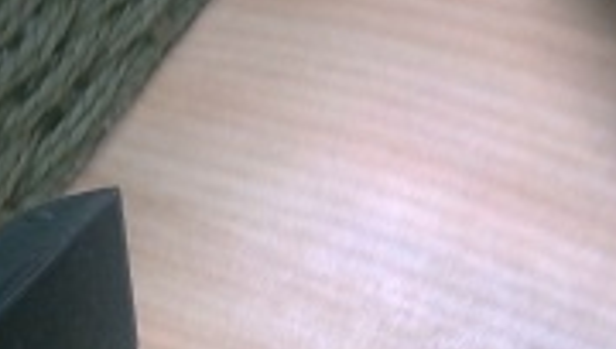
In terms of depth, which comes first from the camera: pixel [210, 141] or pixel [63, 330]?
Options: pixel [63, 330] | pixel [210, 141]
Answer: pixel [63, 330]
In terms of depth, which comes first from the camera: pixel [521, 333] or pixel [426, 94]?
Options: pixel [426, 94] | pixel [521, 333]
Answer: pixel [521, 333]
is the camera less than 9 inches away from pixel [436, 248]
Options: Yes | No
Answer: Yes
